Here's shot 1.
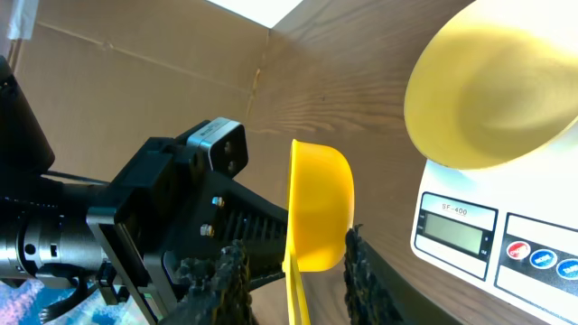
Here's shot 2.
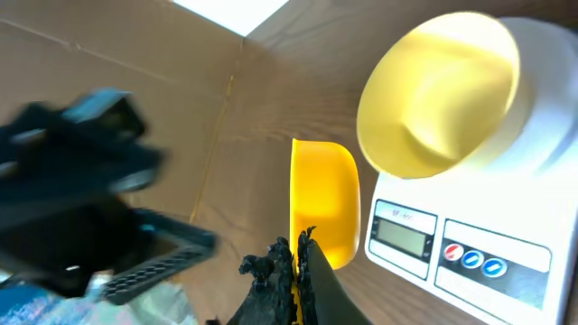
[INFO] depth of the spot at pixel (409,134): 10.0 in
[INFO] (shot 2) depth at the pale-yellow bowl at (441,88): 9.4 in
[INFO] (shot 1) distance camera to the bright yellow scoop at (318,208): 4.5 in
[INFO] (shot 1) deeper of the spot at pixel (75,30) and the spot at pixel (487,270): The spot at pixel (75,30)
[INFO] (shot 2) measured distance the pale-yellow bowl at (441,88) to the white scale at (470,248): 5.0 in
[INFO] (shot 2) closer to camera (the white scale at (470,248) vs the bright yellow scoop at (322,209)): The bright yellow scoop
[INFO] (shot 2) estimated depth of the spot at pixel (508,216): 7.7 in
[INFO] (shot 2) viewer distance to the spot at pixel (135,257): 7.9 in
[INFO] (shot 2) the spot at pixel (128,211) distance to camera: 8.6 in
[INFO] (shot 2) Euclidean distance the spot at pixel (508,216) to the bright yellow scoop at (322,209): 6.3 in
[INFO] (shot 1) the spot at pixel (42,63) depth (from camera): 29.1 in
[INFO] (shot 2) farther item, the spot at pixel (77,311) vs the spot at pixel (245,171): The spot at pixel (77,311)
